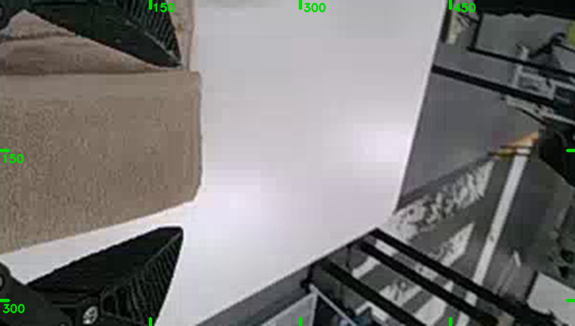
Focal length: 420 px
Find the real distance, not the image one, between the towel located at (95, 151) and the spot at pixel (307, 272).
Roughly 2.059 meters
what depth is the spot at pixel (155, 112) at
Roughly 0.343 meters
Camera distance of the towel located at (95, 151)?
Roughly 0.318 meters
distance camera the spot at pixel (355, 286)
Roughly 2.198 meters
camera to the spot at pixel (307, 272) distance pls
Roughly 2.272 meters
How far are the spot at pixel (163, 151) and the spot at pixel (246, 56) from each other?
Roughly 0.134 meters
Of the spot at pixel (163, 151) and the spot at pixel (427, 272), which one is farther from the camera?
The spot at pixel (427, 272)
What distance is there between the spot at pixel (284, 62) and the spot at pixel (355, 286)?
Roughly 1.924 meters
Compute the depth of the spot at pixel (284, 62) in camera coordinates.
Roughly 0.468 meters
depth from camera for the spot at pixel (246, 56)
Roughly 0.430 meters
